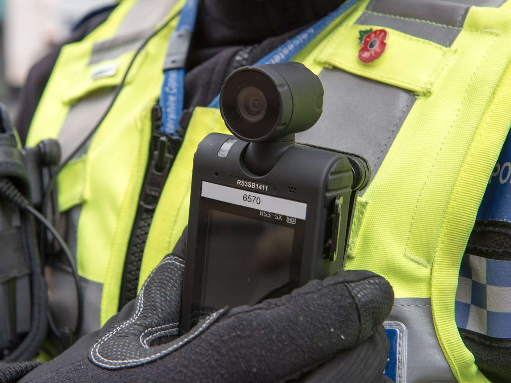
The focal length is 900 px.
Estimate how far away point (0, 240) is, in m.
0.49
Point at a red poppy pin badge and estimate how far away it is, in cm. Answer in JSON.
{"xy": [372, 44], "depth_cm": 43.7}
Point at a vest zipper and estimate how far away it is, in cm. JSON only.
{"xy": [150, 197], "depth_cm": 47.3}
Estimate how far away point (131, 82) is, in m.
0.53
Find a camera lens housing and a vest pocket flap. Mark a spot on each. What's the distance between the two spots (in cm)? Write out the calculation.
Camera lens housing: at (270, 101), depth ≈ 35.2 cm
Vest pocket flap: at (392, 59), depth ≈ 42.8 cm
Gap across the image ≈ 6.8 cm
Depth gap = 42.8 − 35.2 = 7.6 cm
Total distance = √(gap across the image² + depth gap²) = √(6.8² + 7.6²) = 10.2 cm
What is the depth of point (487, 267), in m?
0.39
